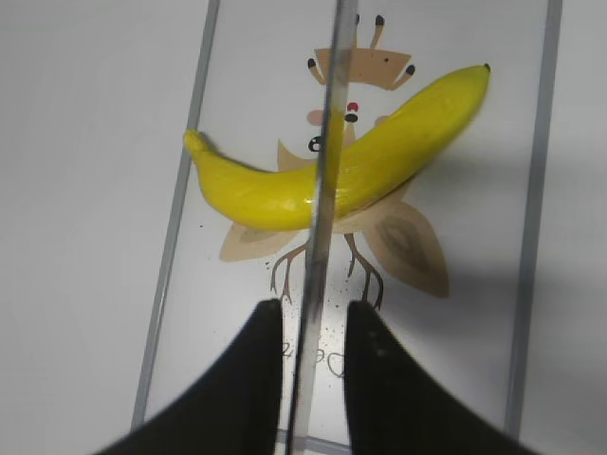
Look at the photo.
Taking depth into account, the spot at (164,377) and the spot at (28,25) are 0.276 m apart.
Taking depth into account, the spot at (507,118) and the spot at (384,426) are 0.244 m apart.
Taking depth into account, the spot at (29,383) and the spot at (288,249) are 0.203 m apart.
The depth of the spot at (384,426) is 0.072 m.
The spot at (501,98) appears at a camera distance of 0.276 m.
